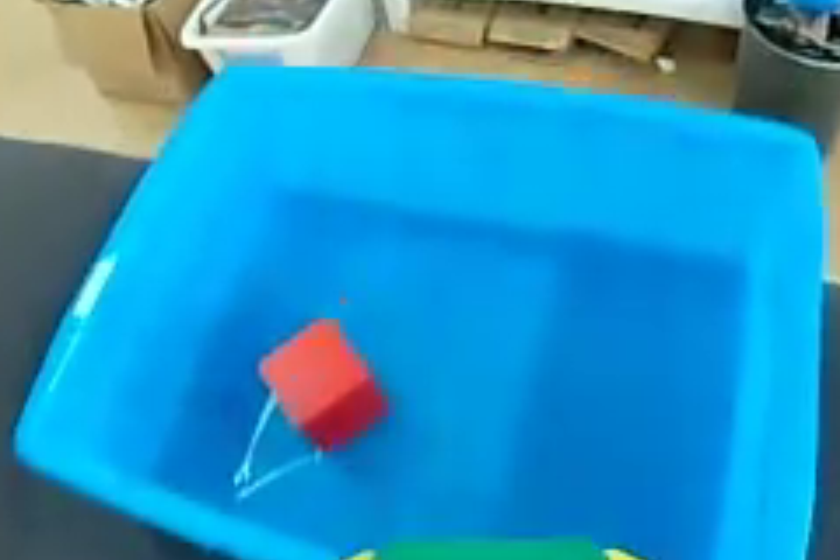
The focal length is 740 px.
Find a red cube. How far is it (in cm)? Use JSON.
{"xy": [320, 379], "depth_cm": 23.2}
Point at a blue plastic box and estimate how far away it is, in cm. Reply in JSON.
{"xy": [568, 274], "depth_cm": 28.1}
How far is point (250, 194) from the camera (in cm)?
29.8
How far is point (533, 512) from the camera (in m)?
0.24
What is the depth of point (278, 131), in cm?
28.0
